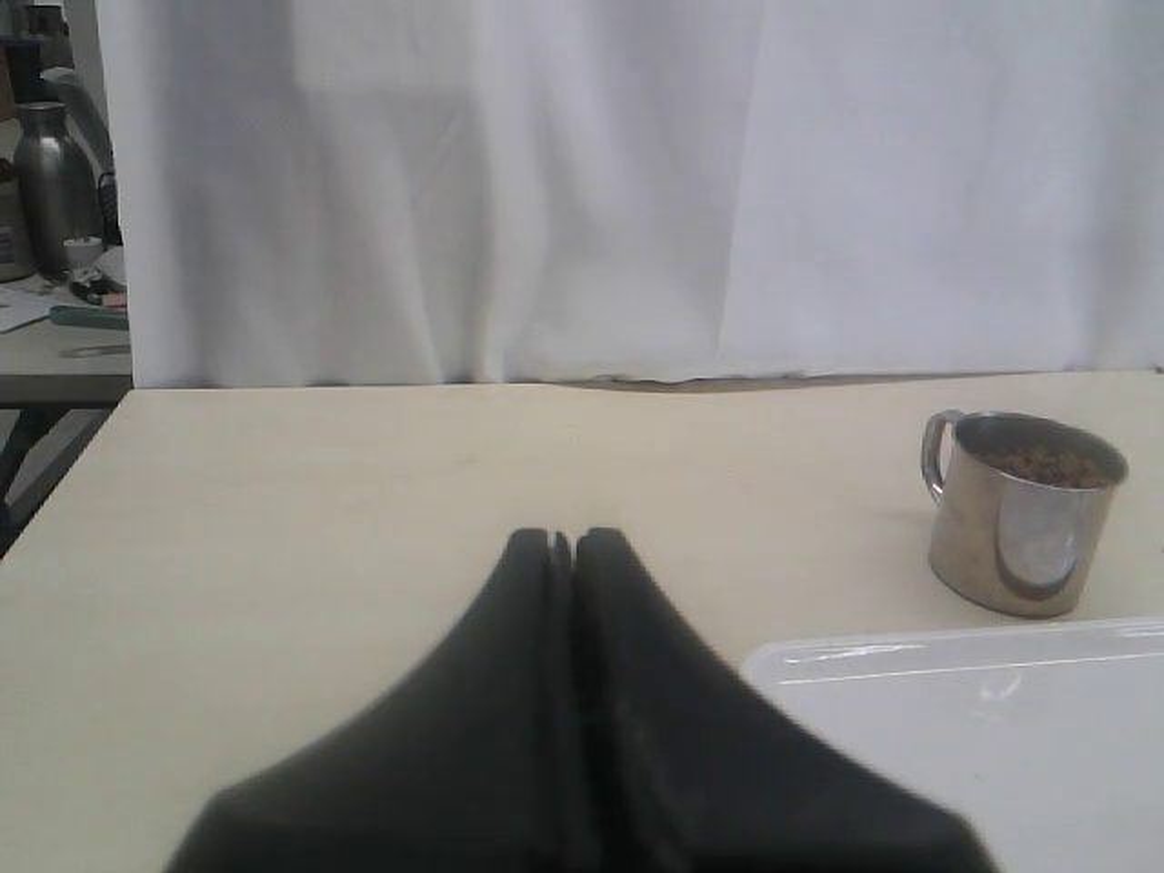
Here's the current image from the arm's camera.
Operator: is the mug thinner than 6 cm across
Robot: no
Operator: Tell me how far into the scene the mug sits, measured from the camera.
Robot: 43.6 cm
